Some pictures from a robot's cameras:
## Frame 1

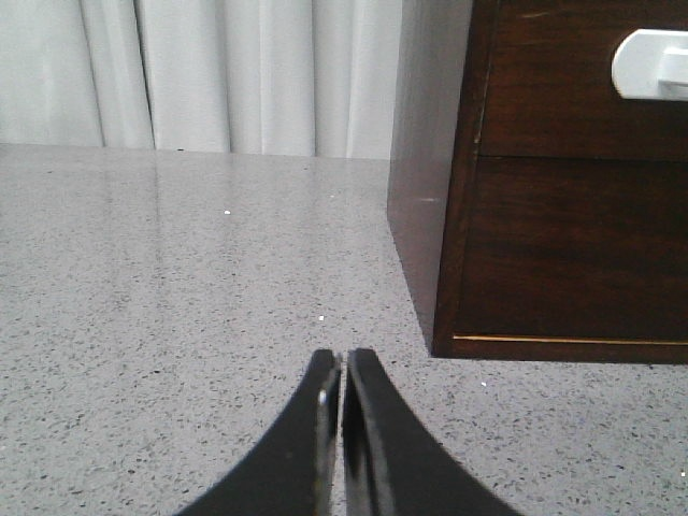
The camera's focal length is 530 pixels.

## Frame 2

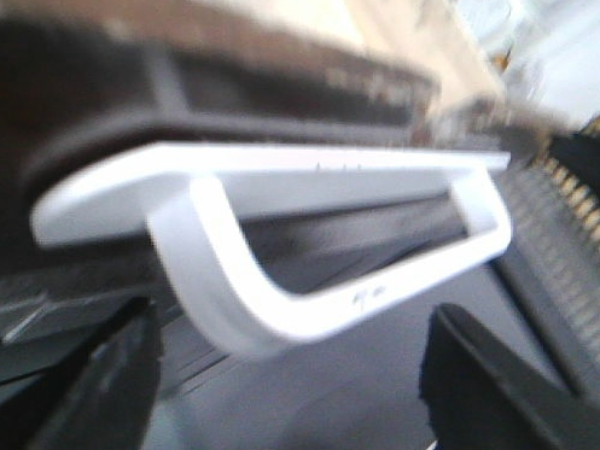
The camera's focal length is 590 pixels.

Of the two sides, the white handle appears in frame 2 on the left.
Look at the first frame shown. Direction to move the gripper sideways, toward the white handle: right.
